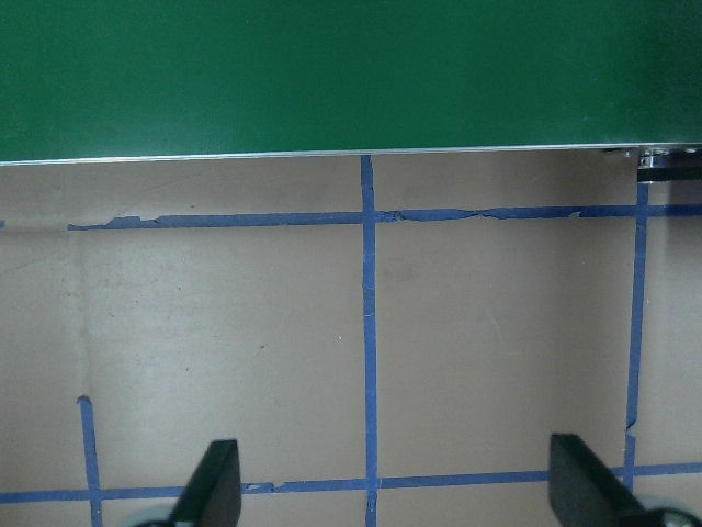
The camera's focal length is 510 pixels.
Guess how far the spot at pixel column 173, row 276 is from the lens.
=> 43.0 cm
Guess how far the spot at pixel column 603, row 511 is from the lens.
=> 11.3 cm
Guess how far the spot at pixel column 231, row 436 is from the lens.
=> 45.1 cm
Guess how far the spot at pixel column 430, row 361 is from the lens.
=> 44.9 cm
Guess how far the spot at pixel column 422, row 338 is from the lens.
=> 44.6 cm
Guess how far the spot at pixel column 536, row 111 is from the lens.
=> 35.4 cm
